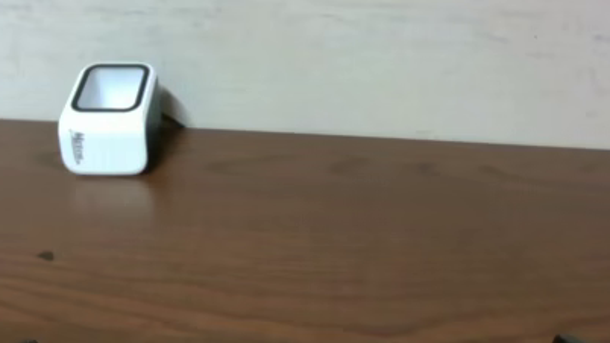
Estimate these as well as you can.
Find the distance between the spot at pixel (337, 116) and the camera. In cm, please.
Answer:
~60.3 cm
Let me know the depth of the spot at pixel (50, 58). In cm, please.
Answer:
~59.3 cm
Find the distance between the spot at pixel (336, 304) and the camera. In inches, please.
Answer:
~13.5 in
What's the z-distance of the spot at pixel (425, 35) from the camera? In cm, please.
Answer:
~55.3 cm
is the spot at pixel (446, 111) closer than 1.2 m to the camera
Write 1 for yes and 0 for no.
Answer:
1
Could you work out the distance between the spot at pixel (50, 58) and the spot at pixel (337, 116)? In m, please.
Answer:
~0.354 m
